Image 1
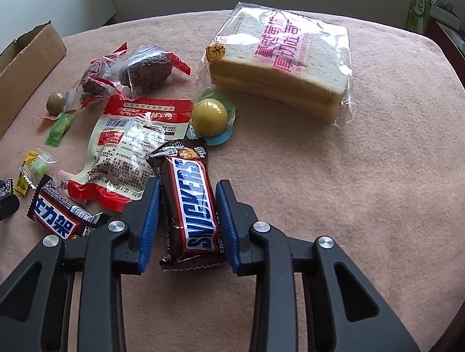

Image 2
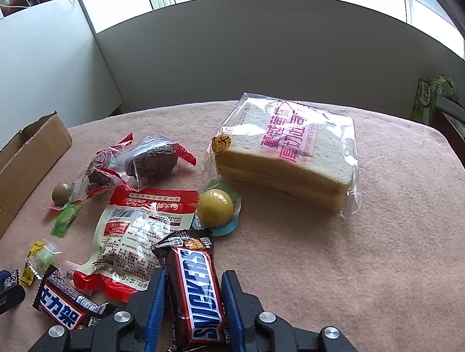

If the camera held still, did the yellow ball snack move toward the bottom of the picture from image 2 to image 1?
no
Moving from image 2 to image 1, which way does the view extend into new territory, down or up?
down
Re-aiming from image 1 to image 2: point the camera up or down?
up
